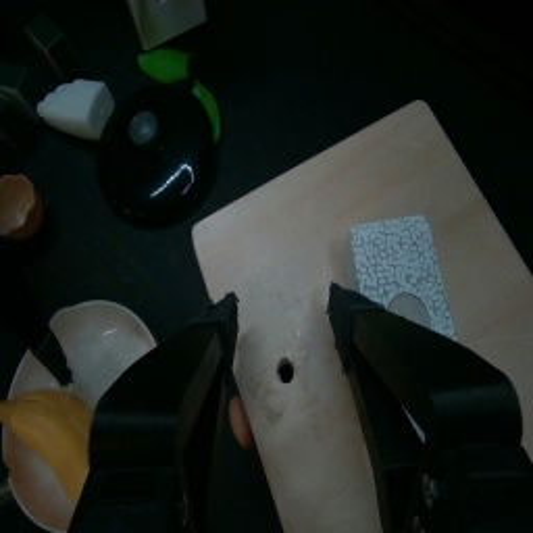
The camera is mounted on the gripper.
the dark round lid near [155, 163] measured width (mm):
108
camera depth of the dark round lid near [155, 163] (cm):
29
